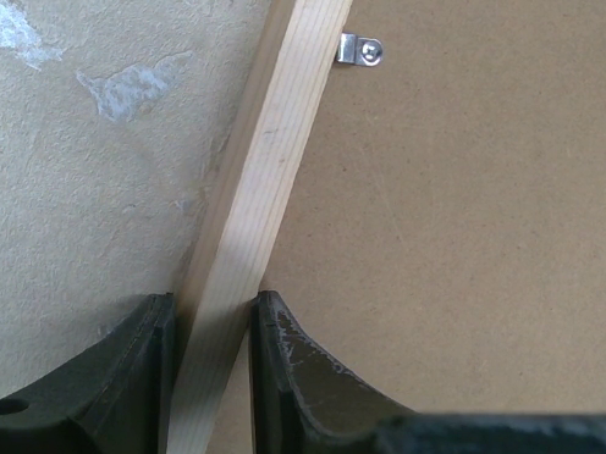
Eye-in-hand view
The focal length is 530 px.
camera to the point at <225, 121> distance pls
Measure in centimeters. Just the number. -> 14.5
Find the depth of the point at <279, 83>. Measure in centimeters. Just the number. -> 14.0
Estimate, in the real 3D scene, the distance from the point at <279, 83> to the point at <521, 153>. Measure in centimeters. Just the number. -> 9.1
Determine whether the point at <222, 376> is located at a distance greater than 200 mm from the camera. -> nope
